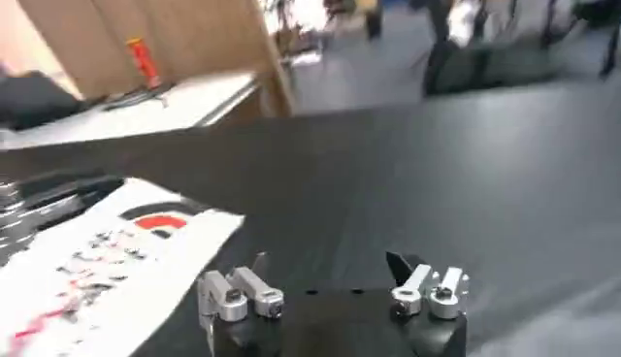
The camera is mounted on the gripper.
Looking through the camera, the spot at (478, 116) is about 513mm away.
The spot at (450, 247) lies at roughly 300mm from the camera.
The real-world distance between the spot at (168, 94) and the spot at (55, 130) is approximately 444mm.
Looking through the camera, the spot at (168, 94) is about 1335mm away.
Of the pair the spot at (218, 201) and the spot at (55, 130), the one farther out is the spot at (55, 130).
